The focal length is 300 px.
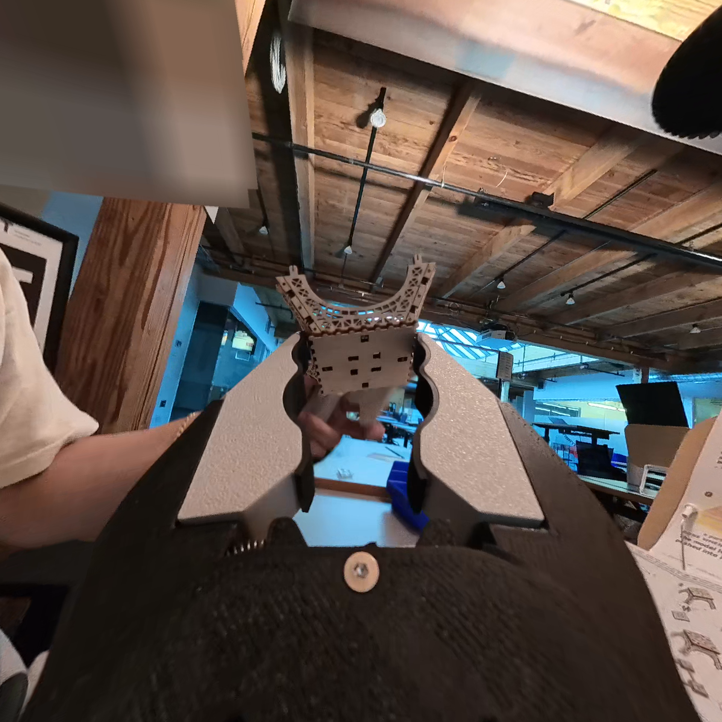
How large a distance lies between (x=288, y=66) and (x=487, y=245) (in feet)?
10.077

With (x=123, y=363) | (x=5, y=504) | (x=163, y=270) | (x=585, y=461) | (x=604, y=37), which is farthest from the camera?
(x=585, y=461)

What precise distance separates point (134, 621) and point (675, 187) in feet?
14.631

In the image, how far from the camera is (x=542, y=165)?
2.845m

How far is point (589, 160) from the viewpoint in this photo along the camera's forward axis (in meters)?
2.592

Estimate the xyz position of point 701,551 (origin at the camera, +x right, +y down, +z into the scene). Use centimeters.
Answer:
(35.8, 20.1, 31.9)

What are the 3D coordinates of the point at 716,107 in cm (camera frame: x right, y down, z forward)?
(94.2, -67.1, 80.1)

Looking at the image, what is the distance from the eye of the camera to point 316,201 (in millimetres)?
3925

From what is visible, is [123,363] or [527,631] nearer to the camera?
[527,631]

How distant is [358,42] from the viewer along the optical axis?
2.152m

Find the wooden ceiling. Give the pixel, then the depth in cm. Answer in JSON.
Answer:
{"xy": [489, 128], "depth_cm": 258.9}

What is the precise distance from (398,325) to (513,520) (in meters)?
0.082

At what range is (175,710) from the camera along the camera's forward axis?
37 mm

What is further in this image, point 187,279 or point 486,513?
point 187,279

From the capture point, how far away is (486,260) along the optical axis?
13.363 ft

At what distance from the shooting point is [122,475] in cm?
32.5

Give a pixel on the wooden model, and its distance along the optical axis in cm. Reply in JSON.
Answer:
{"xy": [357, 340], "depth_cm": 12.8}

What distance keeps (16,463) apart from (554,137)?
3.610 m

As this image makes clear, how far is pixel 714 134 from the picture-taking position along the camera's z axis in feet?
2.840
